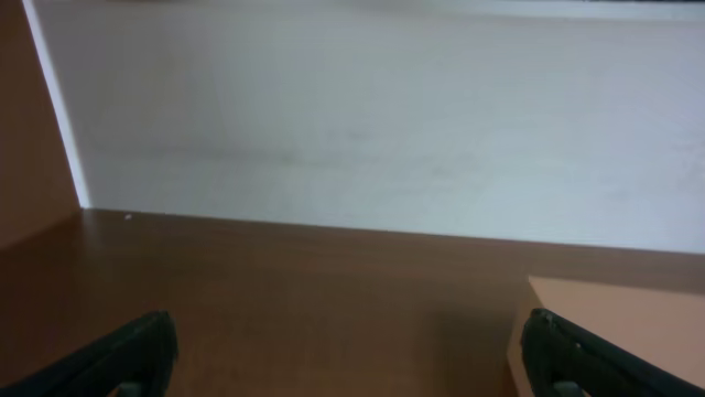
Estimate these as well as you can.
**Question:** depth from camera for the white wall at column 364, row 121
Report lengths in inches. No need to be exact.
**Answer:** Maybe 23 in.

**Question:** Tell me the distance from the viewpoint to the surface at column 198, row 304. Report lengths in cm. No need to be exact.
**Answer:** Approximately 42 cm.

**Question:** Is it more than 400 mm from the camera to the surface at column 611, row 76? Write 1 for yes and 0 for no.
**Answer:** 1

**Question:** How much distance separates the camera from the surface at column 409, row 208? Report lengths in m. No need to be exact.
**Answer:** It's about 0.64 m away.

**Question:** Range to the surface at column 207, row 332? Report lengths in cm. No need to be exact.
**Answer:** 38 cm.

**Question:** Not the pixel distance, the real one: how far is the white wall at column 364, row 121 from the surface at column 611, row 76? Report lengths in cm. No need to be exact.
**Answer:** The distance is about 38 cm.

